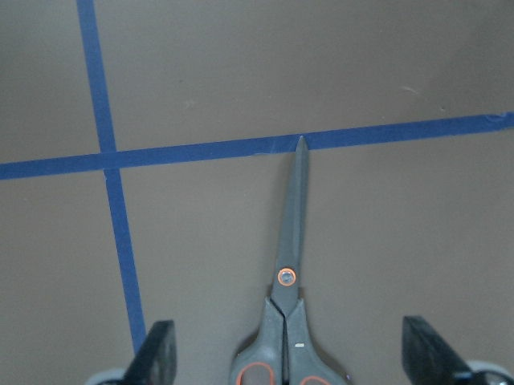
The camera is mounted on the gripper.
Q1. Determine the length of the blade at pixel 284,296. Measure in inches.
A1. Maybe 4.1 inches.

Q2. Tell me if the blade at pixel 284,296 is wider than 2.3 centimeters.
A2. No

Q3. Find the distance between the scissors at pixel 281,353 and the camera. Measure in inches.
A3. About 8.9 inches from the camera.

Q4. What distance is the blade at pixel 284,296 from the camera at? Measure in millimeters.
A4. 222 millimeters from the camera.

